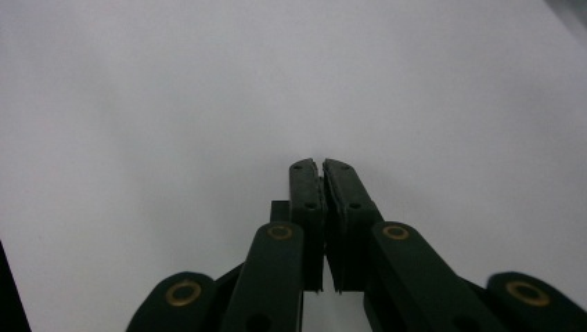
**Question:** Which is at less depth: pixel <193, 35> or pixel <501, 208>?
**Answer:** Pixel <501, 208>.

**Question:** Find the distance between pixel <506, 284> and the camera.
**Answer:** 0.055 meters.

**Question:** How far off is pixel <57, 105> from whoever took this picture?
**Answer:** 0.126 meters.

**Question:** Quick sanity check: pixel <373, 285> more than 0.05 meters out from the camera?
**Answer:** Yes.

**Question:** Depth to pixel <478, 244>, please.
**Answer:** 0.090 meters.

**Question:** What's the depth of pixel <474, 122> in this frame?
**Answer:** 0.112 meters.

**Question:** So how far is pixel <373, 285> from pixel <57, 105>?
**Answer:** 0.141 meters.

